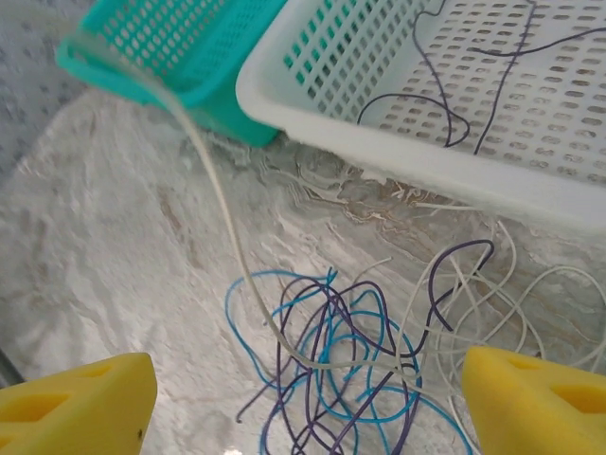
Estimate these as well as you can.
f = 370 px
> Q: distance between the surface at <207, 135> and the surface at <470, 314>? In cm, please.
I get 30 cm.
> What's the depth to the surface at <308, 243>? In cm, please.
28 cm.
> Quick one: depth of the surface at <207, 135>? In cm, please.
The depth is 39 cm.
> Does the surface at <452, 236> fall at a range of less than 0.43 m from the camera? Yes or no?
yes
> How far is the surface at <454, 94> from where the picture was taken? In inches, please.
Approximately 11 in.
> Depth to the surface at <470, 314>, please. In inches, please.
Close to 9 in.
